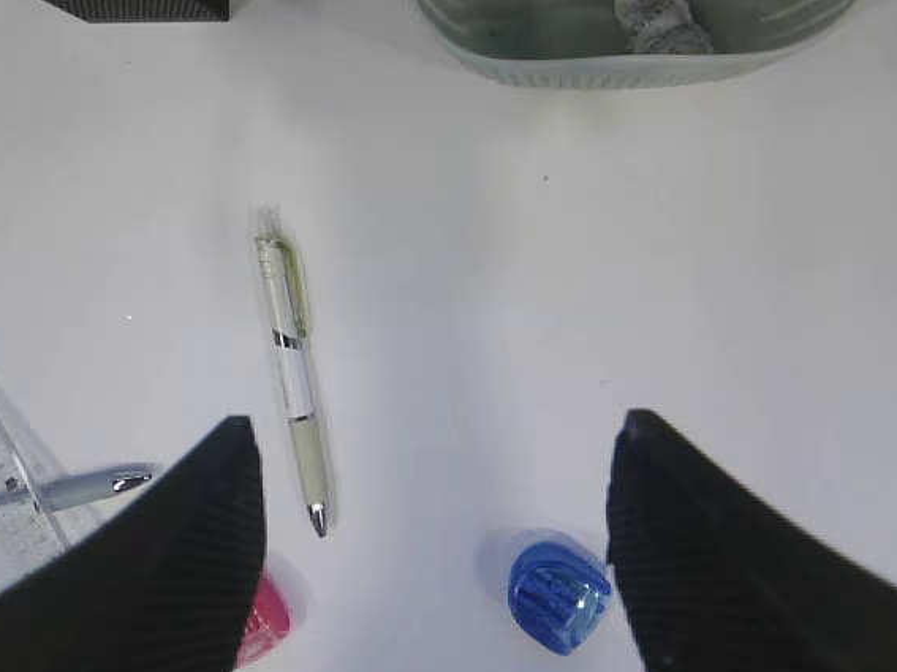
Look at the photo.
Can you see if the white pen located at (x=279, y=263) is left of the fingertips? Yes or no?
yes
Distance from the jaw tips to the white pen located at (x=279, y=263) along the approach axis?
0.223 m
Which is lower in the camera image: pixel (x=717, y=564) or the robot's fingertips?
pixel (x=717, y=564)
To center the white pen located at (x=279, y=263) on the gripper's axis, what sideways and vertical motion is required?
0.065 m to the left / 0.069 m down
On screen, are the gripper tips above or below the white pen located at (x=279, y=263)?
below
